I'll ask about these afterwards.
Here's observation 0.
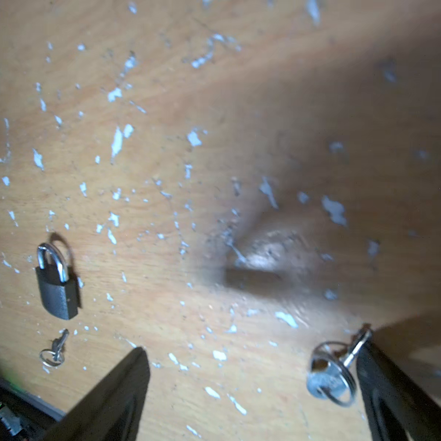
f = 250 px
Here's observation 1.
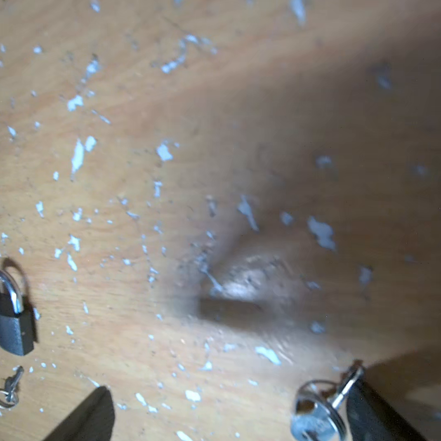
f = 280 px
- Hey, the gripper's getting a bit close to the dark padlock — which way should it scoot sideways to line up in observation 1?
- Left
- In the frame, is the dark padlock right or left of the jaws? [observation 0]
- Left
